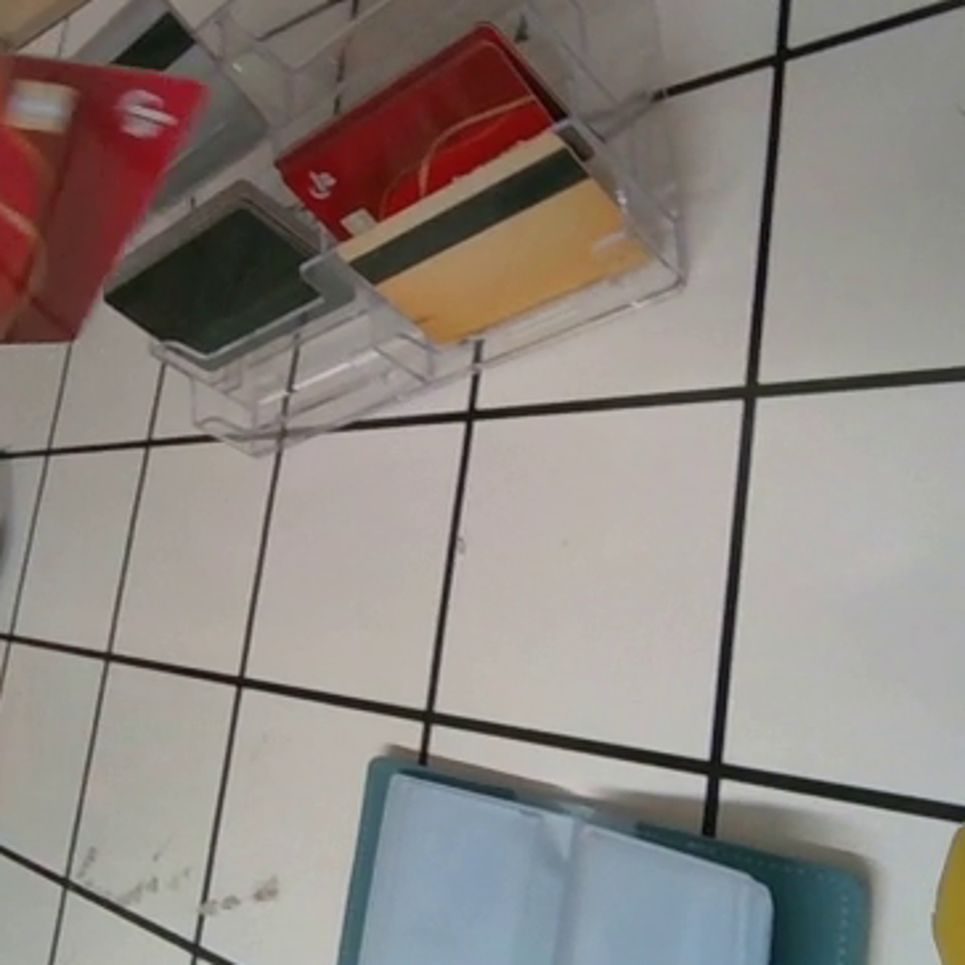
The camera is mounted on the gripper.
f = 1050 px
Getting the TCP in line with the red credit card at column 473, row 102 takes 17mm to the right and 42mm up.
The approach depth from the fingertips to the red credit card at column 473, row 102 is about 239mm.
